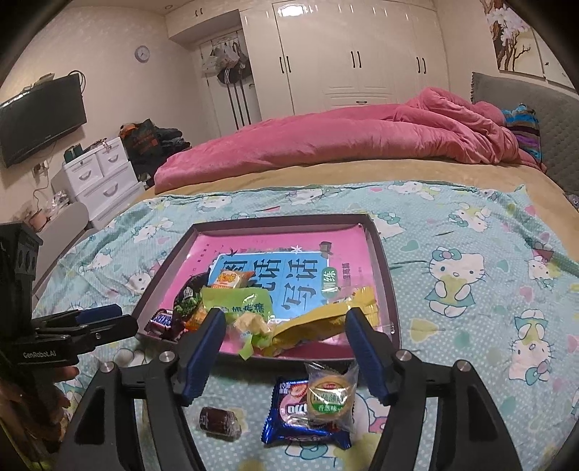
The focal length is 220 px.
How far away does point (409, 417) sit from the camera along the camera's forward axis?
4.5cm

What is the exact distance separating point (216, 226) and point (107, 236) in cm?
35.5

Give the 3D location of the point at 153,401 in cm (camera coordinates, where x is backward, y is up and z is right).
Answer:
(-4.9, -4.7, -4.3)

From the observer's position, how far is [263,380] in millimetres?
187

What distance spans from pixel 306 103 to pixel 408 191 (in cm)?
235.4

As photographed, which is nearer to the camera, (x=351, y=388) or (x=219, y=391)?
(x=351, y=388)

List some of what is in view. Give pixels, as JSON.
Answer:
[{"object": "clear-wrapped round cake", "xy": [330, 397]}]

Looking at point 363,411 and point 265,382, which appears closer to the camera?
point 363,411

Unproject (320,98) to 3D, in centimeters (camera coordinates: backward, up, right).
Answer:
(-207.3, 177.9, 37.6)

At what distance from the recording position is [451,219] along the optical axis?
316 mm

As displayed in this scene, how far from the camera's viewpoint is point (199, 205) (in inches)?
20.09

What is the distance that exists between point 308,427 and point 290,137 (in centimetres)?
70.1

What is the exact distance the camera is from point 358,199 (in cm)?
41.7

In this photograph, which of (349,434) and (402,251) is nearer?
(349,434)

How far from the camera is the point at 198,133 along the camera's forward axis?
2683 mm

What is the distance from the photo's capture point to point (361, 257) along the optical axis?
0.289 meters

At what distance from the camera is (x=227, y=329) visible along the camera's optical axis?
212 millimetres

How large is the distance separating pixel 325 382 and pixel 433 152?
2.553ft
